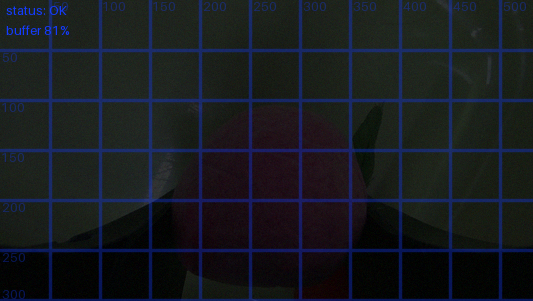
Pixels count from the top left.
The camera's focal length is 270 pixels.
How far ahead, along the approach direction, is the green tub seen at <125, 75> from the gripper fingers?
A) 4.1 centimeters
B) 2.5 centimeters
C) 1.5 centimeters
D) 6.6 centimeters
A
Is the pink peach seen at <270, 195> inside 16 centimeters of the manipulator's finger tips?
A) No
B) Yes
B
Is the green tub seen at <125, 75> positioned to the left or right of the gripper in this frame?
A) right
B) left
B
